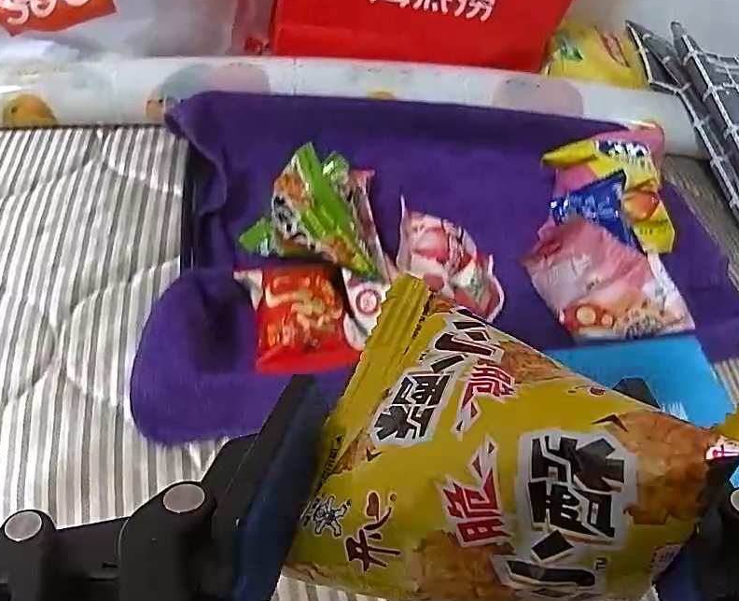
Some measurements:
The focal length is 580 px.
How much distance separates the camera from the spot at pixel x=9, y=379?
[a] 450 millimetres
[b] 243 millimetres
b
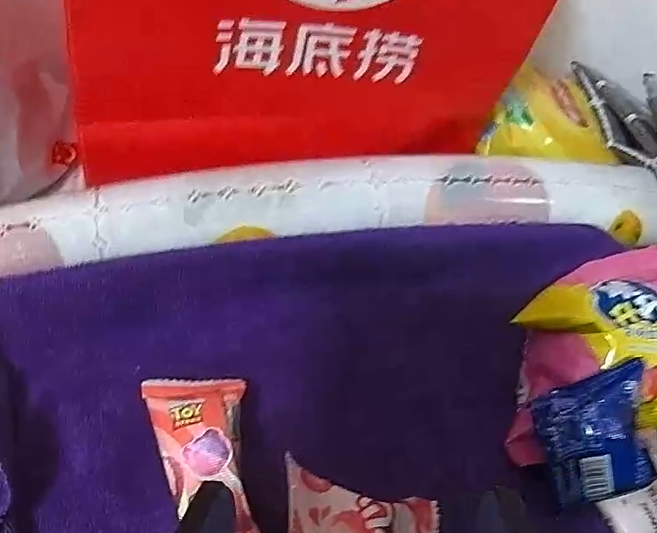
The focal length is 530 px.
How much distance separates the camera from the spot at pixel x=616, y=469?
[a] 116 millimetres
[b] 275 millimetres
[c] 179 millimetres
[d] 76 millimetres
c
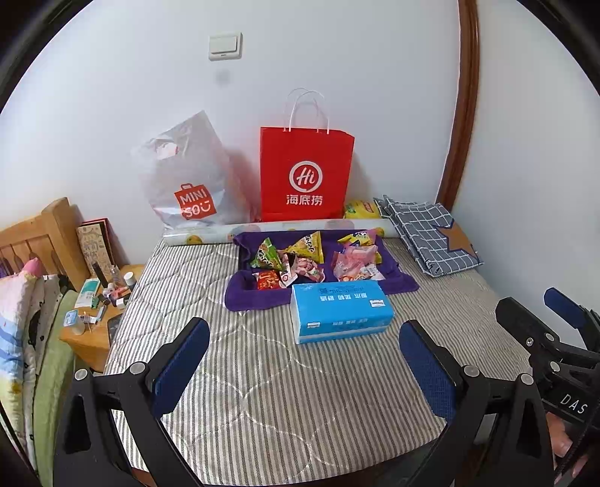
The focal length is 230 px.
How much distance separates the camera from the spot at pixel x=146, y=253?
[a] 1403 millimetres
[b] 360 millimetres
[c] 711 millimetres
c
